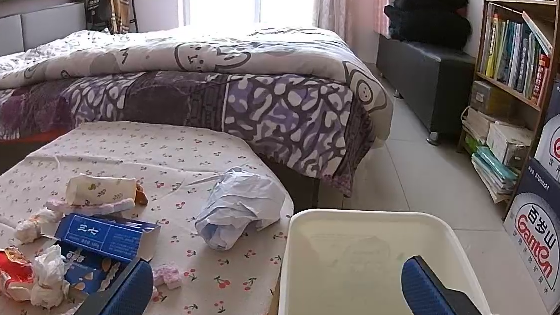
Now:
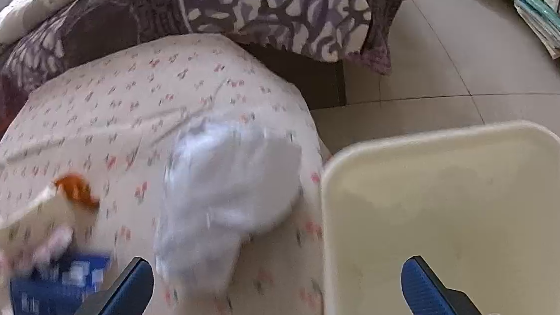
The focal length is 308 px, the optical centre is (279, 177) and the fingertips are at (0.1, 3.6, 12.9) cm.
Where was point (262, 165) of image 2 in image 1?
[267, 192]
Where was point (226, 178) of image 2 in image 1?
[249, 191]
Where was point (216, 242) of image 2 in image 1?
[239, 215]
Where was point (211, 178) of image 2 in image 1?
[243, 188]
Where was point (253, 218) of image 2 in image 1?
[258, 214]
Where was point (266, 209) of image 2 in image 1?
[264, 213]
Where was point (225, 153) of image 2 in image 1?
[251, 181]
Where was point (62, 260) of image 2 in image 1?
[117, 219]
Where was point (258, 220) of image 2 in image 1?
[260, 216]
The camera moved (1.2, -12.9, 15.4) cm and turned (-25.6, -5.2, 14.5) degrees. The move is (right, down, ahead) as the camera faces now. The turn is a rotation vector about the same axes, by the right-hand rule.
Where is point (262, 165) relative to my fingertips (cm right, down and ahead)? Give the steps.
Match in image 1: (267, 192)
Lens distortion: small
With the camera's turn undone = (267, 192) rotated by (25.6, 5.2, -14.5) degrees = (281, 48)
Disparity in y = 48 - 165 = -117 px
Pixels from centre = 48 - 177 = -129 px
Depth = (focal length × move down - pixels from centre × move ahead) / disparity = (308 × (-12.9) - (-129) × 15.4) / (-117) = (-3973.2 - (-1986.6)) / (-117) = -1986.6 / (-117) = 17.0 cm
Right of the camera = (x - centre x) × depth / focal length = (262 - 279) × 17.0 / 308 = -0.9 cm
Down from the camera = (y - centre y) × depth / focal length = (165 - 177) × 17.0 / 308 = -0.7 cm
Offset = (right, down, depth) - fingertips = (-0.9, -0.7, 17.0) - (0.1, 3.6, 12.9) = (-1.0, -4.3, 4.1) cm
Would the fingertips close on that exact spot? no
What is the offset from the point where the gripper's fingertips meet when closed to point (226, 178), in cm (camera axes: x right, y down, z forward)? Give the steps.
Match in image 1: (249, 191)
Lens distortion: small
With the camera's turn undone = (249, 191) rotated by (25.6, 5.2, -14.5) degrees = (262, 52)
Disparity in y = 52 - 178 = -126 px
Pixels from centre = 52 - 177 = -125 px
Depth = (focal length × move down - pixels from centre × move ahead) / disparity = (308 × (-12.9) - (-125) × 15.4) / (-126) = (-3973.2 - (-1925)) / (-126) = -2048.2 / (-126) = 16.3 cm
Right of the camera = (x - centre x) × depth / focal length = (226 - 279) × 16.3 / 308 = -2.8 cm
Down from the camera = (y - centre y) × depth / focal length = (178 - 177) × 16.3 / 308 = 0.1 cm
Offset = (right, down, depth) - fingertips = (-2.8, 0.1, 16.3) - (0.1, 3.6, 12.9) = (-2.9, -3.5, 3.4) cm
Would the fingertips close on that exact spot? no
